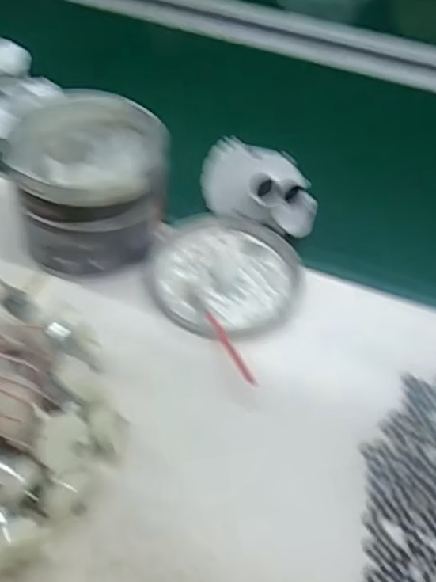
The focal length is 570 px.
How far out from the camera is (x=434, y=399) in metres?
0.44

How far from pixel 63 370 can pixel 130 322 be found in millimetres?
100

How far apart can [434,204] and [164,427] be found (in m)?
0.98

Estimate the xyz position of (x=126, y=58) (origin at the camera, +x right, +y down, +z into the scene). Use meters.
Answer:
(-0.164, -0.414, 1.018)

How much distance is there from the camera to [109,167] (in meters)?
0.54

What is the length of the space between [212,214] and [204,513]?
28.3 centimetres

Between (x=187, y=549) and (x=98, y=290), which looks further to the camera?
(x=98, y=290)

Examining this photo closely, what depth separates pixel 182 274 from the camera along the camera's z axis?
19.67 inches

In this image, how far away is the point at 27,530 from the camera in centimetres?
32.4

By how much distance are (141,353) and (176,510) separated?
12.1 cm

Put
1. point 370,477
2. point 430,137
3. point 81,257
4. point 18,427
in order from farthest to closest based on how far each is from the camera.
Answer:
point 430,137, point 81,257, point 370,477, point 18,427

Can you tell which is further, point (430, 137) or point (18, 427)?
point (430, 137)

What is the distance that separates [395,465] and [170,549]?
16.4 centimetres

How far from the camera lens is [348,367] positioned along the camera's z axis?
0.45 metres

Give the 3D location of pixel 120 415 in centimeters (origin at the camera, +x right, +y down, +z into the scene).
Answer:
(-6.9, 8.8, 40.6)

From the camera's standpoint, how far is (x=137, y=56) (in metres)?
1.02

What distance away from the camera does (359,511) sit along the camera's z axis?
1.230 ft

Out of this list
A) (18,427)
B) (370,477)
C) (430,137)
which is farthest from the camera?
(430,137)

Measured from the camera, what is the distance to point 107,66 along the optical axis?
103.7 centimetres

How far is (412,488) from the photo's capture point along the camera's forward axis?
15.43 inches

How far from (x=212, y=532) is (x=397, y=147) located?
984 mm

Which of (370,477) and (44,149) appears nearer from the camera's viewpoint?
(370,477)

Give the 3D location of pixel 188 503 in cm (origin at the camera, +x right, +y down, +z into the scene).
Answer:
(-1.9, 13.7, 37.3)
